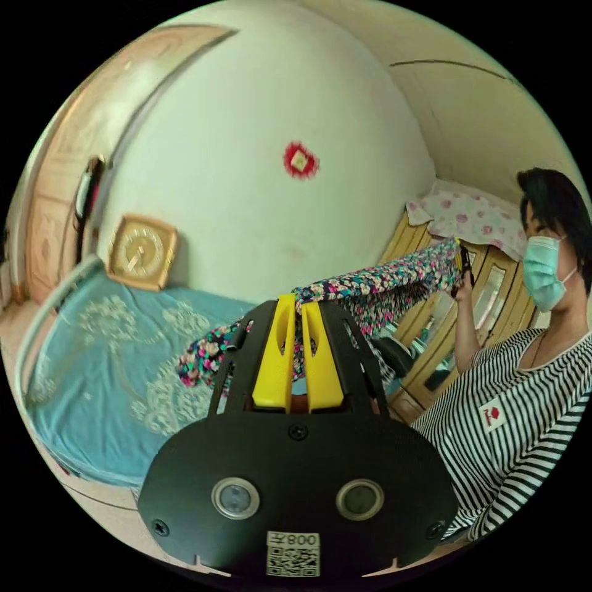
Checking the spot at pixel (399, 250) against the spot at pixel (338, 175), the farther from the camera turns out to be the spot at pixel (399, 250).
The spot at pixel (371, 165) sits 1.27 metres from the camera.
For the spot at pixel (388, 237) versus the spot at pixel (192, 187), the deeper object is the spot at pixel (388, 237).
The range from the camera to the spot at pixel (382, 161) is 1.29 metres.
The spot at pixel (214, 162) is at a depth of 0.78 metres.
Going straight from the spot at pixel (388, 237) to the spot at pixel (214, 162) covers 2.06 metres.
